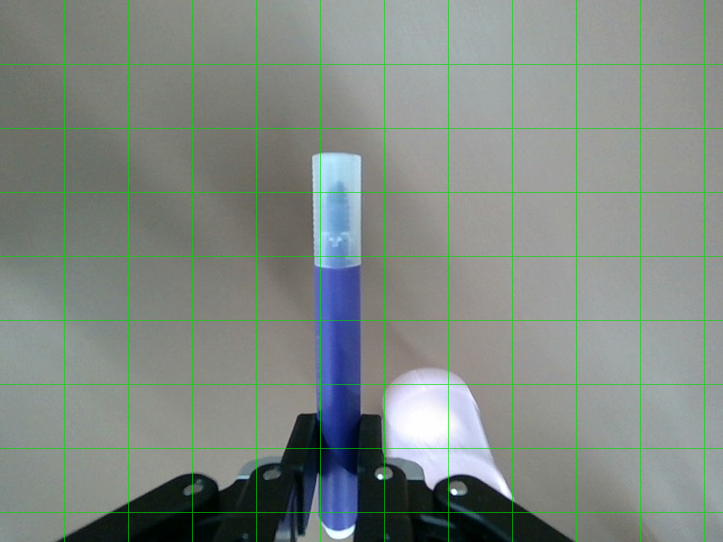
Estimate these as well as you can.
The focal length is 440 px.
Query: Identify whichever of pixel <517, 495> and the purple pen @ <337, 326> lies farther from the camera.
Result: pixel <517, 495>
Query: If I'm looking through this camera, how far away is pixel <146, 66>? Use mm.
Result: about 271 mm
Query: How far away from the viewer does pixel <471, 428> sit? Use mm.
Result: about 351 mm
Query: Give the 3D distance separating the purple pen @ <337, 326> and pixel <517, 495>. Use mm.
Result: about 407 mm
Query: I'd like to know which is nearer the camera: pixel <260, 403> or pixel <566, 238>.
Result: pixel <566, 238>
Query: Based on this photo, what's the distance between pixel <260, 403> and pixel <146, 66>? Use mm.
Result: about 279 mm
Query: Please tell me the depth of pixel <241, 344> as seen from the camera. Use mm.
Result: about 366 mm
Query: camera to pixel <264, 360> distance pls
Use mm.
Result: about 373 mm
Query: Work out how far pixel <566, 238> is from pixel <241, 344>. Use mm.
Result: about 270 mm
